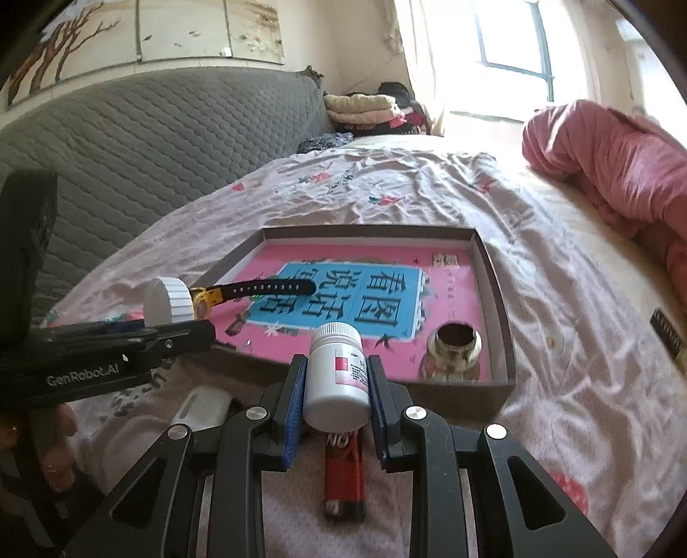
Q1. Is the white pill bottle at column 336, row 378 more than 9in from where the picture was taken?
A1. No.

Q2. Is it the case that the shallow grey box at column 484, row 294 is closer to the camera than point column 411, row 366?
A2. No.

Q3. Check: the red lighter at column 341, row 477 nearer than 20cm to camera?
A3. Yes.

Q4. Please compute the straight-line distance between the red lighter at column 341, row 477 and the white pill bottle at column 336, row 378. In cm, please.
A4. 8.4cm.

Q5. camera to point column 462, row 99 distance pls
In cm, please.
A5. 198.0cm.

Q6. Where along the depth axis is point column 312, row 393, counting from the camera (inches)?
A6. 3.6in.

